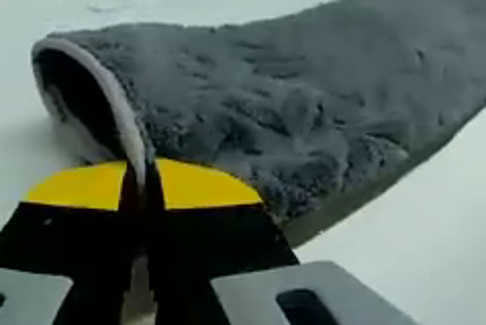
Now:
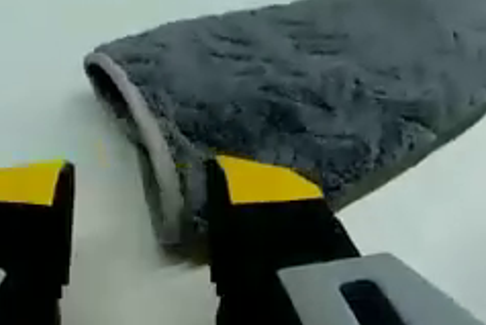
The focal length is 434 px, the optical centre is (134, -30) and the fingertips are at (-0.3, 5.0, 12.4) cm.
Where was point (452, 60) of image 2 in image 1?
[417, 80]
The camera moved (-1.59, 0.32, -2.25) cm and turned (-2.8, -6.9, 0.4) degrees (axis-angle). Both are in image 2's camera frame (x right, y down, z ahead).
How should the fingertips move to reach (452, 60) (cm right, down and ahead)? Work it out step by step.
Match in image 1: (417, 80)
Lens distortion: too large to triangulate
Depth by eye ≈ 17.4 cm
Right of the camera ≈ 16.2 cm
Down from the camera ≈ 4.6 cm
From the fingertips = (right, down, depth) - fingertips = (16.2, 4.6, 17.4) - (-0.3, 5.0, 12.4) = (16.5, -0.4, 5.0) cm
Between the fingers? no
